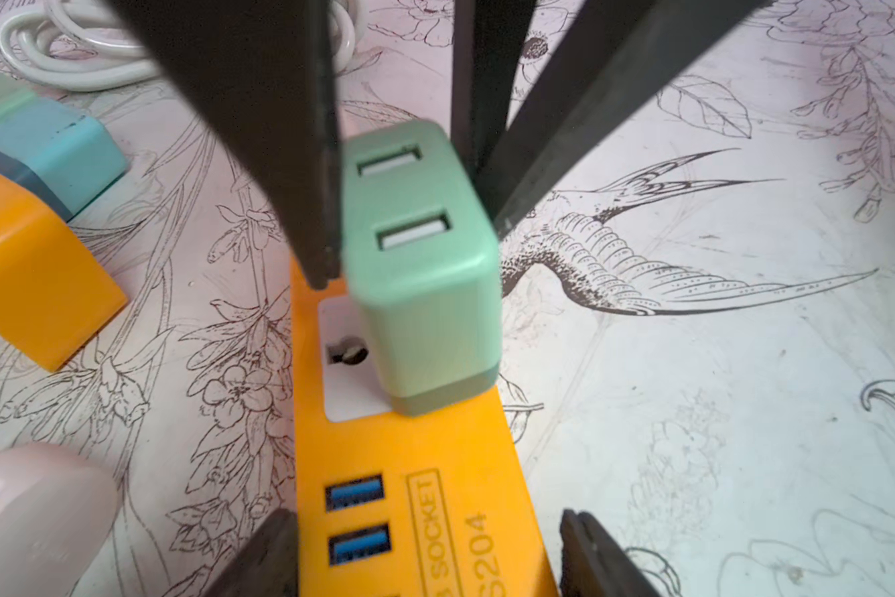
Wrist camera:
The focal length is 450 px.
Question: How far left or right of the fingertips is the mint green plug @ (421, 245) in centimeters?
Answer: left 0.2 cm

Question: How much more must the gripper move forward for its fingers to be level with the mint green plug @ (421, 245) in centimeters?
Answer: 0.8 cm

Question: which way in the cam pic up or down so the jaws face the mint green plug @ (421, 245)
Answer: up

